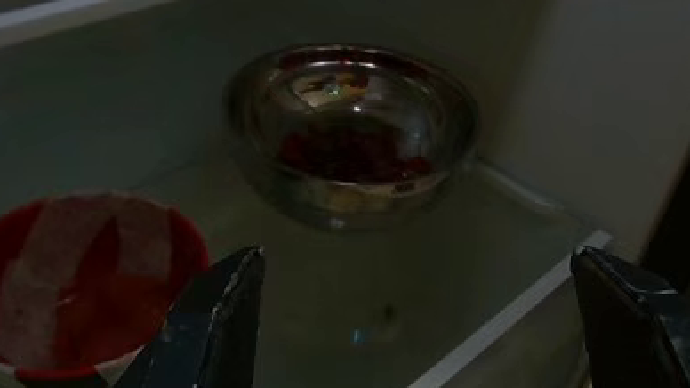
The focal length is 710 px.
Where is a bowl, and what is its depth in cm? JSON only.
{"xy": [354, 139], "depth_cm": 53.4}
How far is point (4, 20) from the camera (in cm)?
25.1
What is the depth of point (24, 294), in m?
0.393
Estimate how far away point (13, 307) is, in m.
0.385
